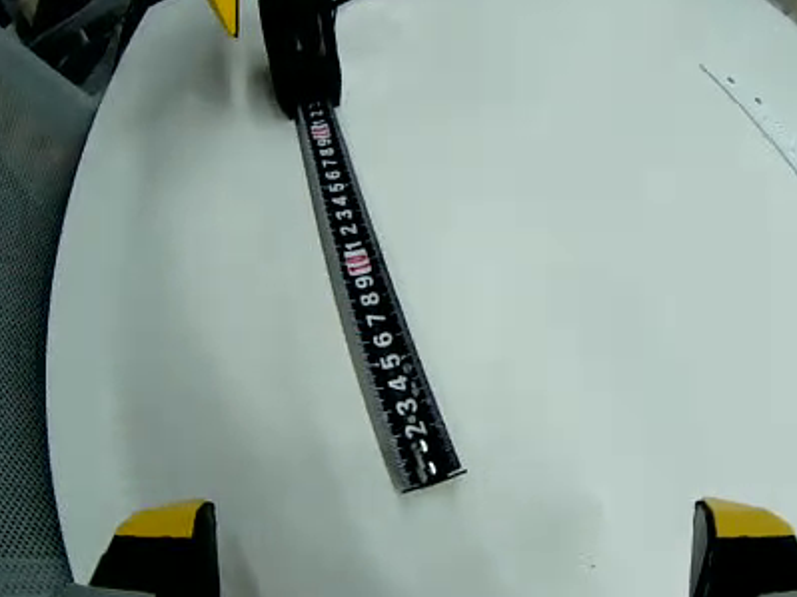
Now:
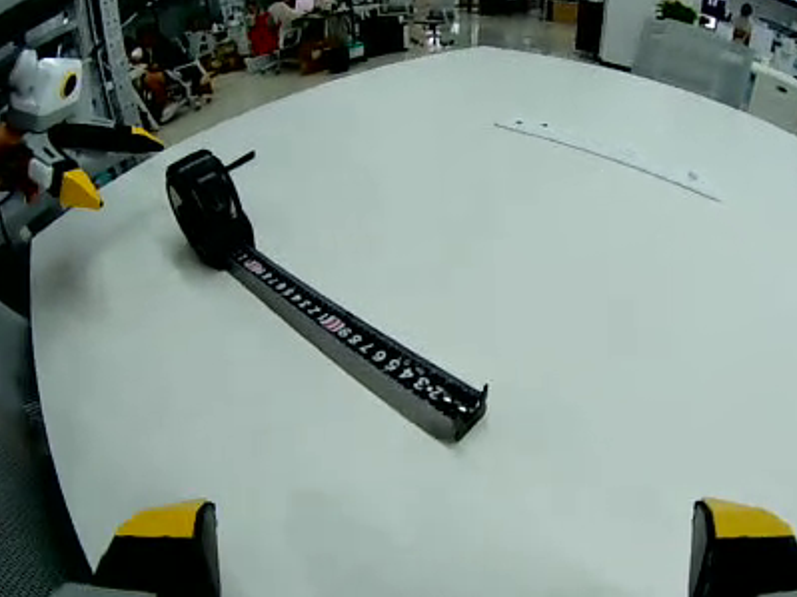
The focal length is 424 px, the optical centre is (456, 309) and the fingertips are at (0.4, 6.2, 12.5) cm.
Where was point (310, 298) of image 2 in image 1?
[354, 209]
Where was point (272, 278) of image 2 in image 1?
[331, 158]
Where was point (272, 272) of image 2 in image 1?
[335, 149]
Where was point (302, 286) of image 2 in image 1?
[354, 187]
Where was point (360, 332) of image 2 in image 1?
[381, 291]
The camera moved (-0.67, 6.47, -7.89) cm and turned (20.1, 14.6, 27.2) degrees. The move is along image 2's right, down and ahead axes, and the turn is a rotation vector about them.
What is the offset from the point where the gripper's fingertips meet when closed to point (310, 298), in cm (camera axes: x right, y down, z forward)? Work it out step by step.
Same point in image 1: (354, 209)
Lens distortion: small
Without the rotation = (354, 209) rotated by (-20.1, -14.6, -27.2) degrees = (230, 444)
Shift in y = 444 - 298 = 146 px
Pixels from centre = 444 - 309 = 135 px
Depth = (focal length * move down - pixels from centre * move ahead) / shift = (424 * 6.47 - 135 * (-7.89)) / 146 = (2743.28 - (-1065.15)) / 146 = 3808.43 / 146 = 26.1 cm
Right of the camera ≈ -9.4 cm
Down from the camera ≈ -0.7 cm
From the fingertips = (right, down, depth) - fingertips = (-9.4, -0.7, 26.1) - (0.4, 6.2, 12.5) = (-9.8, -6.9, 13.6) cm
If I closed now, would that point be between the fingertips? no
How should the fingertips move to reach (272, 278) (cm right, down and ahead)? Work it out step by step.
Same point in image 1: (331, 158)
Lens distortion: small
Without the rotation = (331, 158) rotated by (-20.1, -14.6, -27.2) degrees = (184, 405)
Shift in y = 405 - 278 = 127 px
Pixels from centre = 405 - 309 = 96 px
Depth = (focal length * move down - pixels from centre * move ahead) / shift = (424 * 6.47 - 96 * (-7.89)) / 127 = (2743.28 - (-757.44)) / 127 = 3500.72 / 127 = 27.6 cm
Right of the camera ≈ -12.9 cm
Down from the camera ≈ -2.2 cm
From the fingertips = (right, down, depth) - fingertips = (-12.9, -2.2, 27.6) - (0.4, 6.2, 12.5) = (-13.3, -8.4, 15.1) cm
If I closed now, would that point be between the fingertips? no
